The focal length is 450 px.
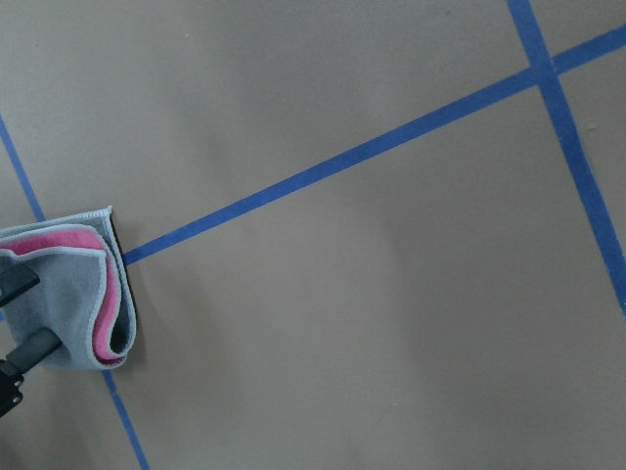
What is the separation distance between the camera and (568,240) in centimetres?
25.4

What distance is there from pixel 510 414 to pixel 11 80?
46.1 cm

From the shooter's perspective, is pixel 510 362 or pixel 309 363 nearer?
pixel 510 362

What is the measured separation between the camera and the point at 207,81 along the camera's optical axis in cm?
31.7

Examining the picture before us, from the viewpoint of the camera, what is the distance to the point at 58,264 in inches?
14.67

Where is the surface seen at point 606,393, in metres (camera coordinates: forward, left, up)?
(0.260, -0.170, -0.093)

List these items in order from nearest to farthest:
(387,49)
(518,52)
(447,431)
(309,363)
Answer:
(518,52) → (387,49) → (447,431) → (309,363)

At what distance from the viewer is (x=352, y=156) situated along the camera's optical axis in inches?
11.40

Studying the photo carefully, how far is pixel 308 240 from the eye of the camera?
310 mm

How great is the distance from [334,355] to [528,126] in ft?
0.629

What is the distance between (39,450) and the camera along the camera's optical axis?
44.8 cm

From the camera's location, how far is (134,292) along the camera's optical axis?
1.219ft

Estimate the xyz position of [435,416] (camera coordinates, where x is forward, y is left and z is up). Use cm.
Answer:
(29.9, -8.1, -12.2)

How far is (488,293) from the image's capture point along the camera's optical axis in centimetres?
27.4

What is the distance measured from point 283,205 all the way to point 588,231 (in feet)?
0.608

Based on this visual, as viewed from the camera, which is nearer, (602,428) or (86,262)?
(602,428)

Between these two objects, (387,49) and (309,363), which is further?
(309,363)

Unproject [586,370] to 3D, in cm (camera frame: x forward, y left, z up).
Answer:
(26.2, -15.9, -8.0)

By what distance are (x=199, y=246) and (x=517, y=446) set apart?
256 mm

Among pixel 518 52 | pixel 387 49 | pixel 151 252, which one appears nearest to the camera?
pixel 518 52

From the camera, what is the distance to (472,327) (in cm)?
28.1

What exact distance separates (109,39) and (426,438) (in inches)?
14.49

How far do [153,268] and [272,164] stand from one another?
0.135m
